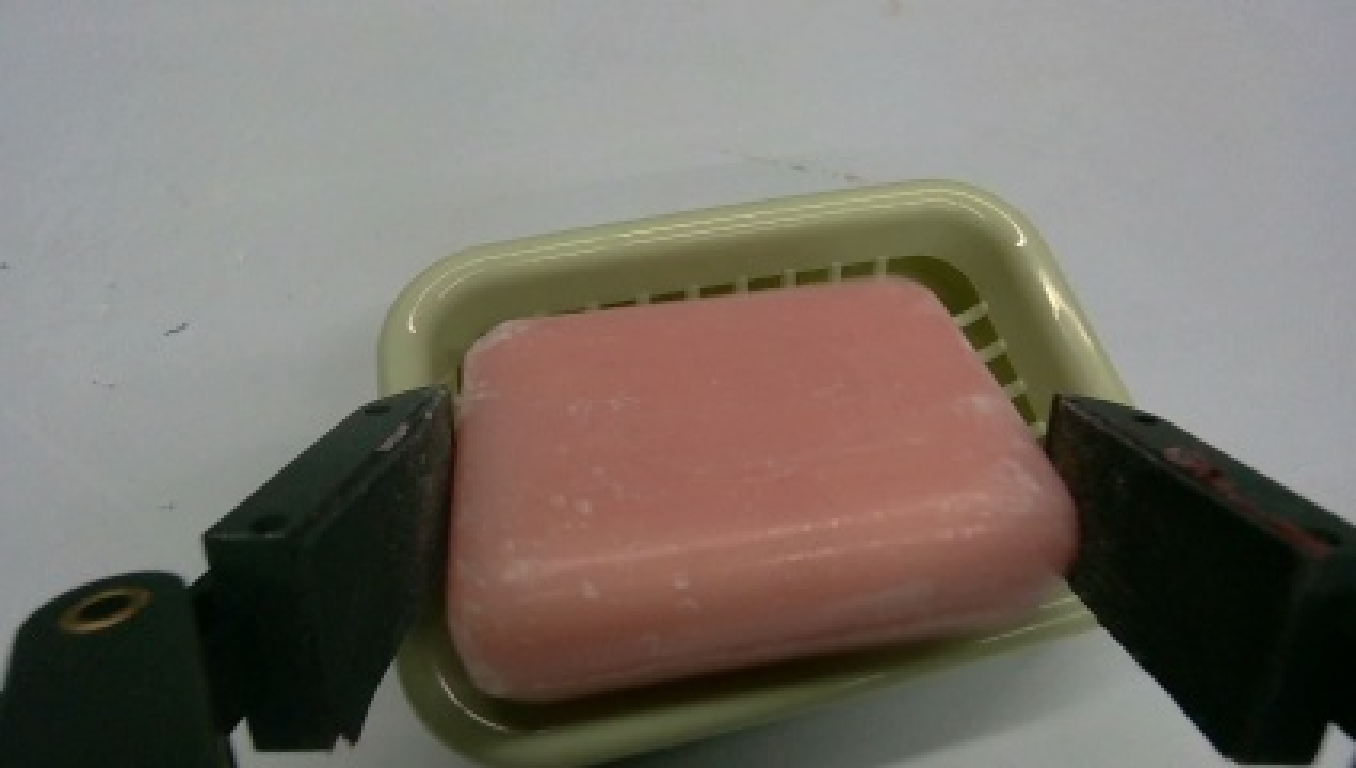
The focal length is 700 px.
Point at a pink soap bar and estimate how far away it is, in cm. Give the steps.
Location: (868, 526)
Edges: (729, 299), (772, 661)
Span in the image = sqrt((772 - 729)**2 + (661 - 299)**2) = 365 px
Actual span ~ 4.5 cm
Distance = focal length * actual span / span in the image = 700 * 4.5 / 365 = 8.6 cm
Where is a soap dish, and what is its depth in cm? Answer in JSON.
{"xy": [935, 232], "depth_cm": 13.6}
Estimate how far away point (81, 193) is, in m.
0.163
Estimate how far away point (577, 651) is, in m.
0.076
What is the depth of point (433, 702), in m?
0.084
